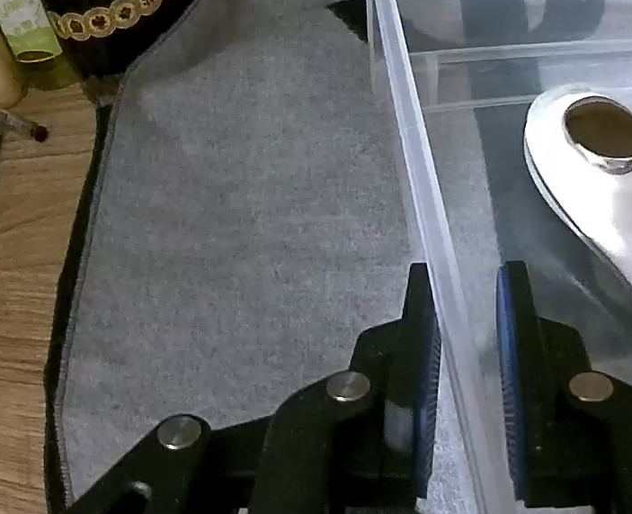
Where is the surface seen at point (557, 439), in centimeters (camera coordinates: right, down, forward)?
(3.3, 2.8, 7.2)

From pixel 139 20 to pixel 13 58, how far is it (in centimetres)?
10.4

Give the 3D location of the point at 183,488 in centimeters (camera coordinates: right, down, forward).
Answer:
(-1.9, 3.1, 6.9)

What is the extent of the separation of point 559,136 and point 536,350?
9.6cm

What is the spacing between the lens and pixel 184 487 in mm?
69

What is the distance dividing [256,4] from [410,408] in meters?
0.217

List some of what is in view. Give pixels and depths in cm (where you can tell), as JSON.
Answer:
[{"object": "clear plastic bin", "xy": [433, 180]}, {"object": "grey mat", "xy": [253, 207], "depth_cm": 20.5}]

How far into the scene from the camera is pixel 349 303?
18.4 cm

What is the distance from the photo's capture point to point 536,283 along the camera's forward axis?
17.5 centimetres

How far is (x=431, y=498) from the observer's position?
0.152 m

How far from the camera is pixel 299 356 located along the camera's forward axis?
179 mm

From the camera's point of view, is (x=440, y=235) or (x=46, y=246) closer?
(x=440, y=235)

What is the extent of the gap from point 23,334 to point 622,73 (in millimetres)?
279

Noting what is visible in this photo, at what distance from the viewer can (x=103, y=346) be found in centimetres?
19.0

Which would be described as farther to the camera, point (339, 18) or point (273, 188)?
point (339, 18)

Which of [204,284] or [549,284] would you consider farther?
[204,284]

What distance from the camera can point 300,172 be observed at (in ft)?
0.682

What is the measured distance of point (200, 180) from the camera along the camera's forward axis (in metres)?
0.212
